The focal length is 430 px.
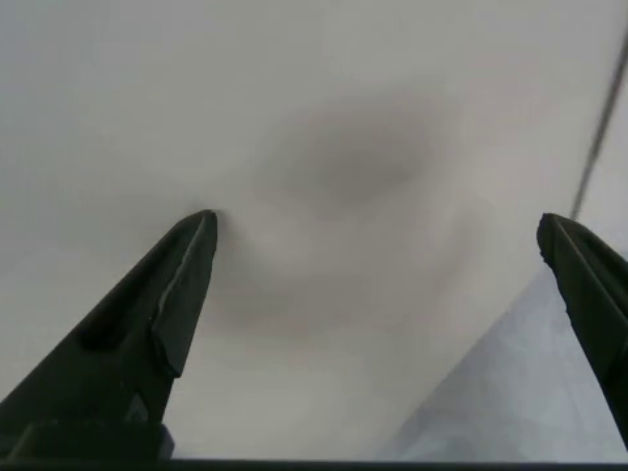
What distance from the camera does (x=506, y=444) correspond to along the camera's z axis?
586 millimetres

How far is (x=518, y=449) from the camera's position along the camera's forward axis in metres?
0.576

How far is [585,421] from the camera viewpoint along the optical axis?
55.5 centimetres

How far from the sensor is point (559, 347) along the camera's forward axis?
0.607 meters

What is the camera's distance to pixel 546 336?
621mm

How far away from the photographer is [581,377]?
580mm

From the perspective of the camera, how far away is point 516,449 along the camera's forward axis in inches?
22.74

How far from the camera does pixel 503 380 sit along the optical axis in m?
0.624
